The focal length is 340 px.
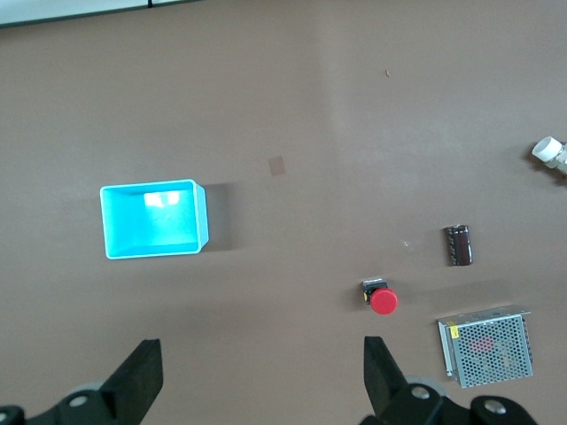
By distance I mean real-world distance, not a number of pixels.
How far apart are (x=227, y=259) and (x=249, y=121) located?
9.05 inches

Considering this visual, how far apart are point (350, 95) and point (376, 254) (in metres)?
0.261

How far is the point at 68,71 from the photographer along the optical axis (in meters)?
0.570

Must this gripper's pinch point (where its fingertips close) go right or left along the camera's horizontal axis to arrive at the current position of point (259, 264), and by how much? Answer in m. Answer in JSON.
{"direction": "left", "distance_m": 0.034}

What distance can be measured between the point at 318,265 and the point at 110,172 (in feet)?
1.250

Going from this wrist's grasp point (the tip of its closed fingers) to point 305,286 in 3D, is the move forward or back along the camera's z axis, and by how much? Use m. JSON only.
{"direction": "forward", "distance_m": 0.401}

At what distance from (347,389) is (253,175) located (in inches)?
15.23

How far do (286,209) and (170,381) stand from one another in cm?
35.4

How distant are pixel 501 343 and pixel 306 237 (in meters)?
0.338

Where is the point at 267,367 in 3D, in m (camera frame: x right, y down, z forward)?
(-0.032, 0.254, 0.573)

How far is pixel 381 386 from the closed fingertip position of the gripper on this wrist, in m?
0.061

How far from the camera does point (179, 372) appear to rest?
0.580 metres

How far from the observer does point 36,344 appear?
0.590m

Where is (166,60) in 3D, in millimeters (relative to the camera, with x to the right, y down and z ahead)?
(-196, -257, 562)

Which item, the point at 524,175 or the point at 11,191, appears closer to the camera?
the point at 524,175

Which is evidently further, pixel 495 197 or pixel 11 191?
pixel 11 191

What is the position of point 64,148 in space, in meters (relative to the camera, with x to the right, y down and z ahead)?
(-0.375, -0.115, 0.576)

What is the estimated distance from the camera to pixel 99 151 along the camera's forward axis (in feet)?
1.880

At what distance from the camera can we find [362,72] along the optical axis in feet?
1.796

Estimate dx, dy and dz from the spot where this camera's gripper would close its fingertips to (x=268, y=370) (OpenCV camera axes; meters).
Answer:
(-0.019, 0.196, 0.409)

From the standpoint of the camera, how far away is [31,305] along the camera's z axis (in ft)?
1.929

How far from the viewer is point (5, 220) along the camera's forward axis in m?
0.585

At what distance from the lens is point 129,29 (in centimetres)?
56.2

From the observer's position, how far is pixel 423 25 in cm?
54.0
